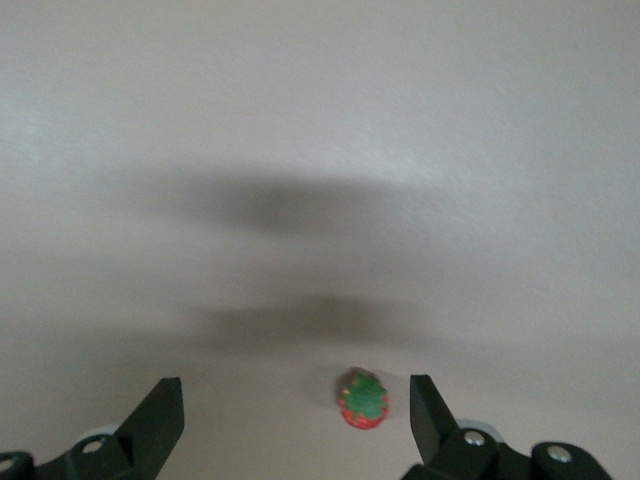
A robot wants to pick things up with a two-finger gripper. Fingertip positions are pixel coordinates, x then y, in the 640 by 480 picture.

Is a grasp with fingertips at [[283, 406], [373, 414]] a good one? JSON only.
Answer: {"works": false, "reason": "finger_hits_object"}

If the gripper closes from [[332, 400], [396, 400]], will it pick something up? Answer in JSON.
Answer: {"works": true}

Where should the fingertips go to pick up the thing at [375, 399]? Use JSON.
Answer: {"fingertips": [[324, 397], [403, 394]]}

